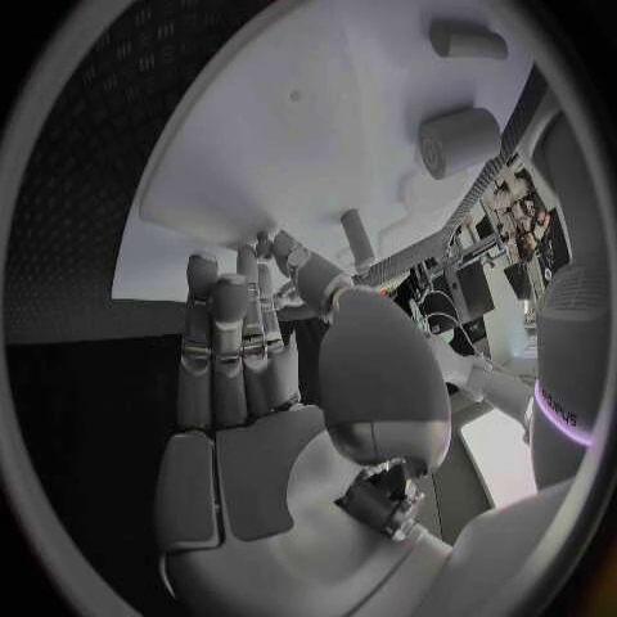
The 3D distance between the peg near (360, 237) and the board near (297, 143) comes to 7.7 cm.
In this image, the depth of the spot at (216, 210) is roughly 8.3 cm.
The distance between the lens and the peg near (360, 237) is 12.5 cm.
From the viewpoint of this photo, the board near (297, 143) is 6.7 cm away.
As the crow flies, the spot at (216, 210) to the spot at (235, 174) is 2.3 cm.
The vector from the spot at (284, 169) to the spot at (402, 188) has a length of 12.7 cm.
